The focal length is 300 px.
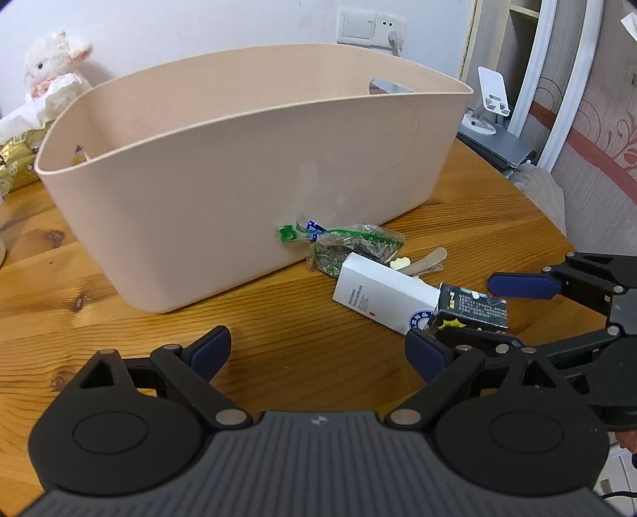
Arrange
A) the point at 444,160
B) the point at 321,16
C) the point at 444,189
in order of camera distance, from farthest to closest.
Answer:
the point at 321,16
the point at 444,189
the point at 444,160

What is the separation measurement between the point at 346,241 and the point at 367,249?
1.5 cm

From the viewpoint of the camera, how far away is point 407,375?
6.17 inches

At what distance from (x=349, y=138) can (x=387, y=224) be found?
4.60 inches

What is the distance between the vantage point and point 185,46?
41.9 centimetres

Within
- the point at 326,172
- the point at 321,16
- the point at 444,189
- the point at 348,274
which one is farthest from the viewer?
the point at 321,16

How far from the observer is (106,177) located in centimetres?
8.5

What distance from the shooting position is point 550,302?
19.6 cm

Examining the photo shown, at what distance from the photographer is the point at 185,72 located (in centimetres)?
22.3

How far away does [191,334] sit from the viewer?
16.5 cm

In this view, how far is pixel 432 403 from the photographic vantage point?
6.4cm

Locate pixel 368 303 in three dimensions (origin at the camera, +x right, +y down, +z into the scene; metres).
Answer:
(0.029, 0.026, 0.175)

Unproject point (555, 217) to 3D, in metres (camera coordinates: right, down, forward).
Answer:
(0.490, -0.087, 0.467)

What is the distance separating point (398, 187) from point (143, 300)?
0.597ft

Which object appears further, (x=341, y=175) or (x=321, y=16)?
(x=321, y=16)

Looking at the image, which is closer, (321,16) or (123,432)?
(123,432)

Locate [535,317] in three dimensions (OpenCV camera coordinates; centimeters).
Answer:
(17.1, 4.6, 18.6)

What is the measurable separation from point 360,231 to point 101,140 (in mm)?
239

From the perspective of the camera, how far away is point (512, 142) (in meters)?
0.538

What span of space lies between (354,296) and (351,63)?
10.48 inches

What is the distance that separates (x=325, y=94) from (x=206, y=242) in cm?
26.8

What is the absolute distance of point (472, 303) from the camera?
0.162 metres

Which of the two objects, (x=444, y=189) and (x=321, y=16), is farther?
(x=321, y=16)
